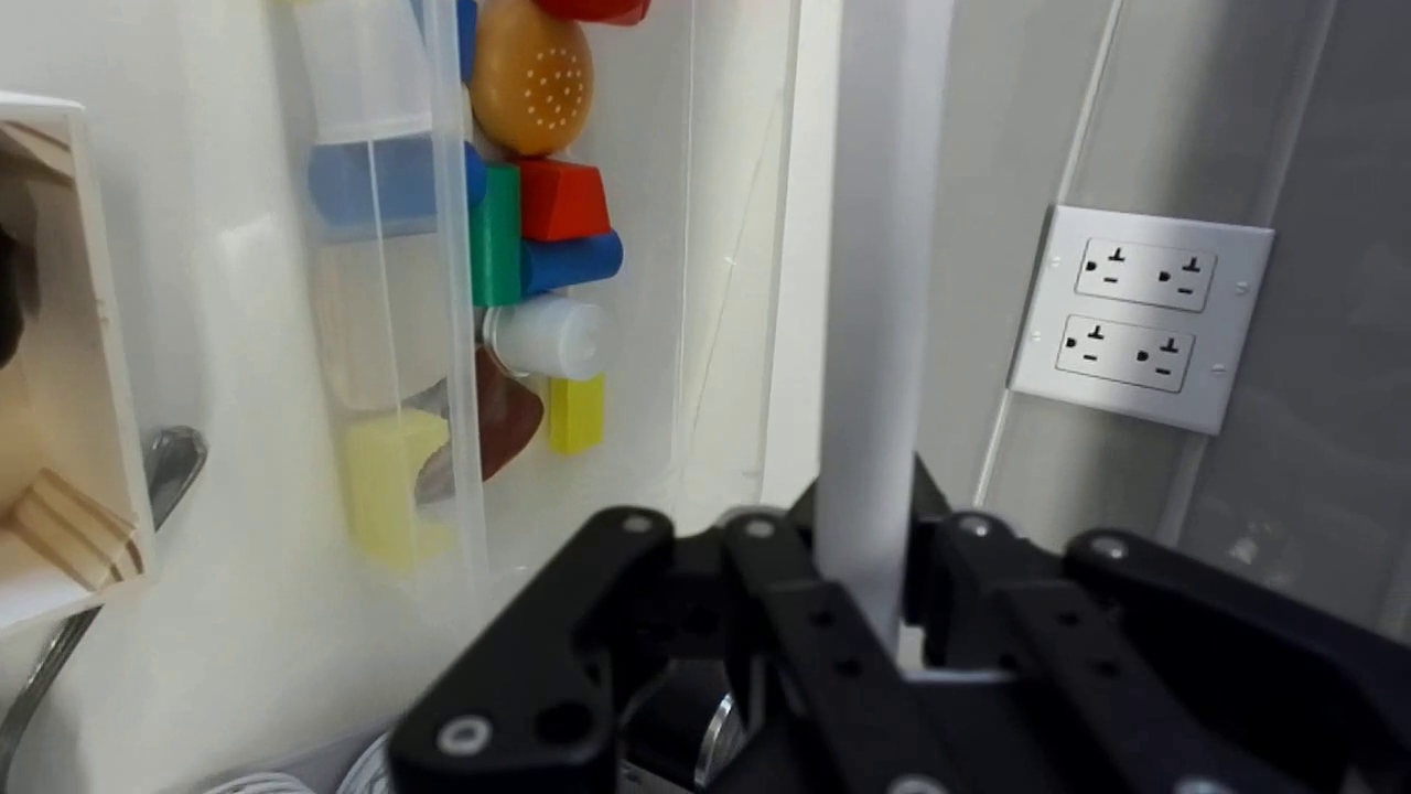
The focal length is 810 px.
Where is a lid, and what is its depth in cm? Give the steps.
Pixel: (882, 277)
Edge pixels: (827, 319), (926, 326)
Size in pixels = sqrt((926 - 827)**2 + (326 - 319)**2) = 99 px
True size ~ 1.4 cm
Distance = focal length * true size / size in pixels = 810 * 1.4 / 99 = 11.5 cm
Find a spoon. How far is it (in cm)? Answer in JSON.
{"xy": [175, 462], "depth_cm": 29.0}
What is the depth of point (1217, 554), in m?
0.460
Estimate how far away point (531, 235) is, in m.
0.371
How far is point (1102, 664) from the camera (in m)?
0.089
